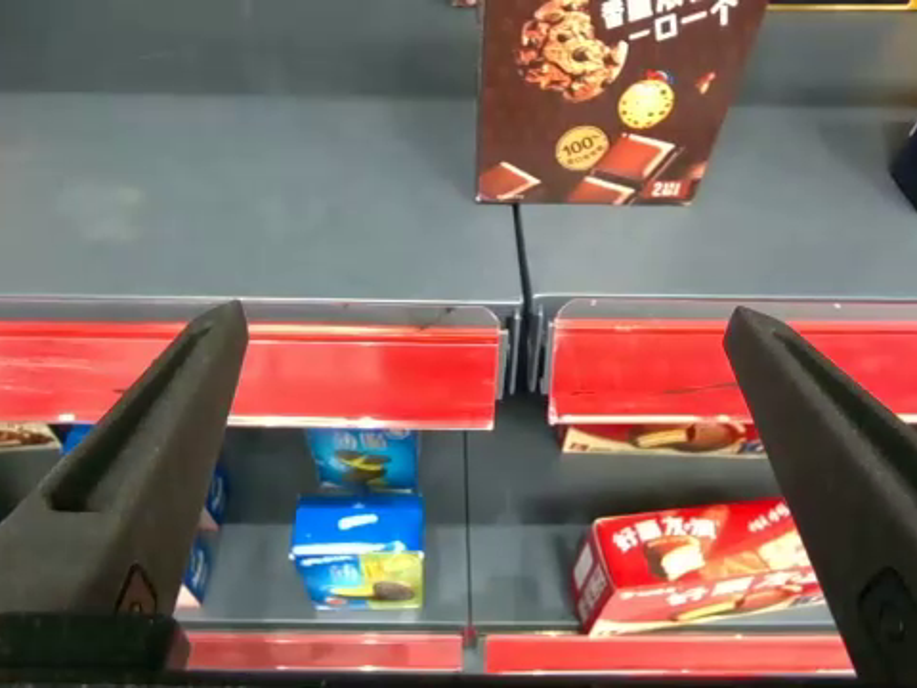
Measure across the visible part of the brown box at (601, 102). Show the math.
Physical span ≈ 8.6 cm
Edge pixels: (480, 102), (728, 102)
Span in pixels = 728 - 480 = 248 px
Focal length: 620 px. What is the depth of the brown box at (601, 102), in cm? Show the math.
Distance = focal length × physical span / span in pixels = 620 × 8.6 / 248 = 21.5 cm
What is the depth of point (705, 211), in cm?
24.4
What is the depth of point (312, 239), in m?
0.239
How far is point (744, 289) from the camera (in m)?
0.217
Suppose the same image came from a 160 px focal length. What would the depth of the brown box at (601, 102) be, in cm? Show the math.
Distance = focal length × physical span / span in pixels = 160 × 8.6 / 248 = 5.5 cm
